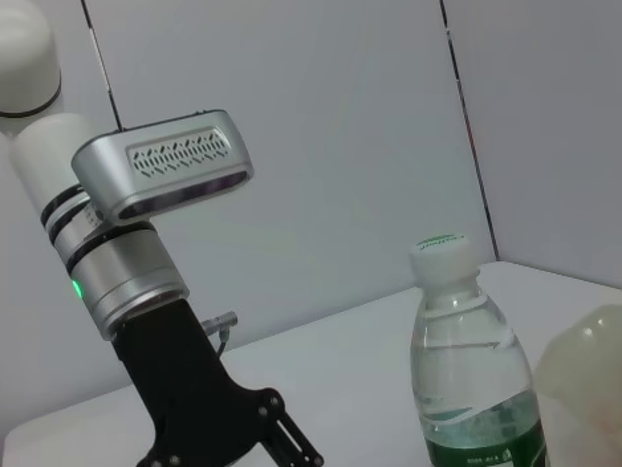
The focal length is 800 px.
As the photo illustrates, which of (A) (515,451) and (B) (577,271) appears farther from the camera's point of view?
(B) (577,271)

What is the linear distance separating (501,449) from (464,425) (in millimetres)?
20

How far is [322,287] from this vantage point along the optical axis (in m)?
0.953

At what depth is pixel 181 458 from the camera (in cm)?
40.2

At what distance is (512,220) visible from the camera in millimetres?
958

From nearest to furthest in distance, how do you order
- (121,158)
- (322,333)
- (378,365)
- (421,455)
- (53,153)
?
(121,158)
(53,153)
(421,455)
(378,365)
(322,333)

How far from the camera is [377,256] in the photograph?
38.18 inches

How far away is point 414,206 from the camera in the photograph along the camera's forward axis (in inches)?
38.44

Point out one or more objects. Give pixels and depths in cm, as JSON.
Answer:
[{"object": "bottle", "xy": [475, 414], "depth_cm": 39.6}]

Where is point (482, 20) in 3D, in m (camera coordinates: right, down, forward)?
(0.190, -0.236, 0.888)

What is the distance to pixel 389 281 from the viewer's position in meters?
0.978

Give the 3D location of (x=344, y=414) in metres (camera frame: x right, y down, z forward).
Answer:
(0.027, 0.150, 0.674)

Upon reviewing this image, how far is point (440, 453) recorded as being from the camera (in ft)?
1.338

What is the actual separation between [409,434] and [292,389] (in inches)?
6.68

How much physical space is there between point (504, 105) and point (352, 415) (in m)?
0.415

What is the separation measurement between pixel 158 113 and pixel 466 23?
1.198 feet

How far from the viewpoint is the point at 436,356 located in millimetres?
402
